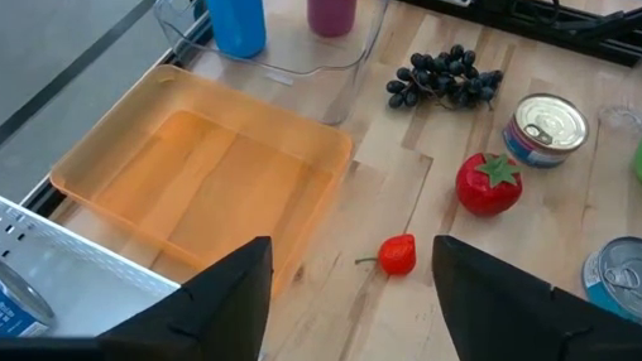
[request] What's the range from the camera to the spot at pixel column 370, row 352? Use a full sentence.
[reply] The camera sees the spot at pixel column 370, row 352 at a depth of 378 mm.
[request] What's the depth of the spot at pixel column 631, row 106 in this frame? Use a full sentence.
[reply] Seen from the camera, the spot at pixel column 631, row 106 lies at a depth of 518 mm.
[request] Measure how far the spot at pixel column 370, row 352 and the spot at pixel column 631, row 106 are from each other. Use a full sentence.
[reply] The real-world distance between the spot at pixel column 370, row 352 and the spot at pixel column 631, row 106 is approximately 453 mm.
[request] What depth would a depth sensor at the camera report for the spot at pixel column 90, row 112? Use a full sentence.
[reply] Relative to the camera, the spot at pixel column 90, row 112 sits at a depth of 1646 mm.
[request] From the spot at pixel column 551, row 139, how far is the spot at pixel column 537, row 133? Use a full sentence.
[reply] The 3D distance between the spot at pixel column 551, row 139 and the spot at pixel column 537, row 133 comes to 16 mm.
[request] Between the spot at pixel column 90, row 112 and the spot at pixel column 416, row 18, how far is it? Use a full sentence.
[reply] The direct distance between the spot at pixel column 416, row 18 and the spot at pixel column 90, row 112 works out to 1482 mm.
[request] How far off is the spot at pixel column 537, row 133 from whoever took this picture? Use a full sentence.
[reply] Along the camera's viewing axis, the spot at pixel column 537, row 133 is 471 mm out.
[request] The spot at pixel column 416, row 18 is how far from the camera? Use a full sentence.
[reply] By my estimate, the spot at pixel column 416, row 18 is 639 mm from the camera.
